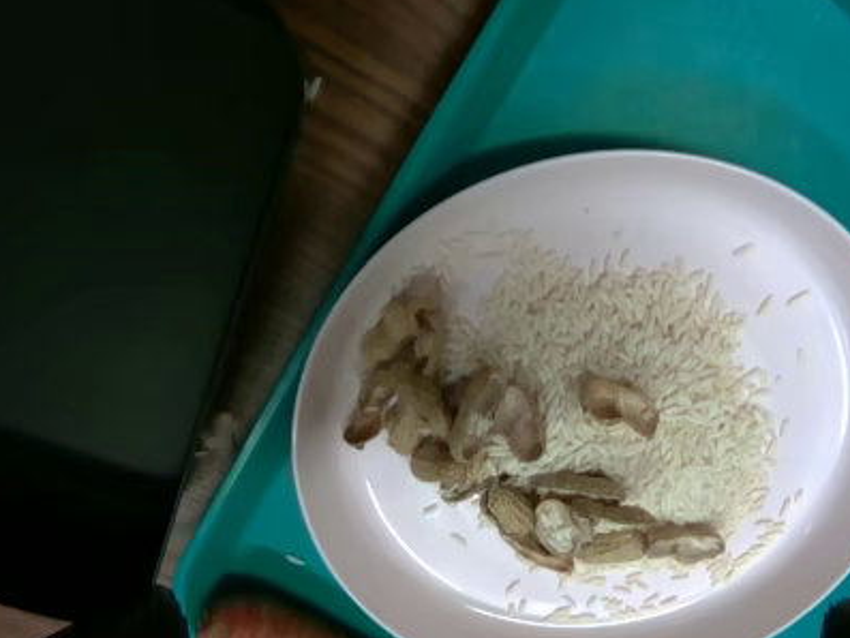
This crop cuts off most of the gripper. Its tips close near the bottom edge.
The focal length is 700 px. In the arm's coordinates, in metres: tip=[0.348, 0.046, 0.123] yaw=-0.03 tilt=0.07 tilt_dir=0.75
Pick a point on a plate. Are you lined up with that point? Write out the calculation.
Plate: pixel (825, 313)
Going straight down, the gripper lands at: (484, 336)
Gap right in the image ≈ 0.101 m
Gap up in the image ≈ 0.006 m
Image right, in the arm's axes = (cos(yaw), sin(yaw)) = (cos(-0.03), sin(-0.03)) = (1.000, -0.030)
Image up, in the arm's axes = (-sin(yaw), cos(yaw)) = (0.030, 1.000)
Move = gap right · image right + gap up · image up = 0.101 · (1.000, -0.030) + 0.006 · (0.030, 1.000) = (0.101, 0.003) m
Goal = tip + move = (0.348, 0.046) + (0.101, 0.003) = (0.449, 0.049) m
Distance to move = √(0.101² + 0.003²) = 0.101 m
Lined up (within 0.02 m)? 0.101 ≥ 0.02, so no
